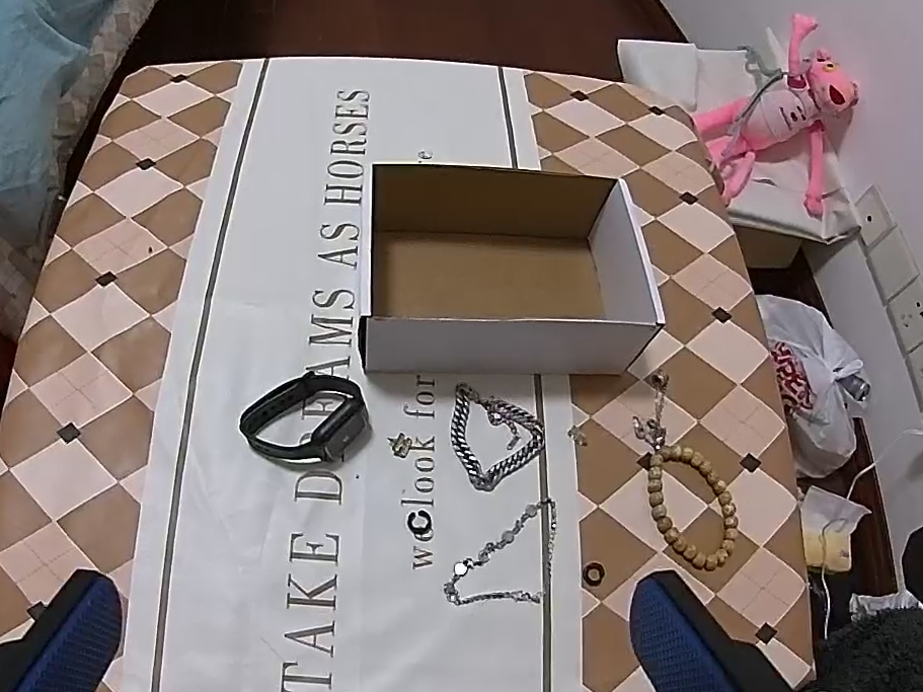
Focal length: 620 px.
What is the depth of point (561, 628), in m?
0.339
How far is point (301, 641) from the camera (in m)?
0.335
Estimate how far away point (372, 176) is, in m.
0.380
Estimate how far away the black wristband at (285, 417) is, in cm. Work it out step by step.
Physical size: about 7.7 cm
Edges: (241, 417), (367, 417)
Apparent size = 367 - 241 = 126 px
Depth = focal length * physical size / apparent size = 620 * 7.7 / 126 = 37.9 cm
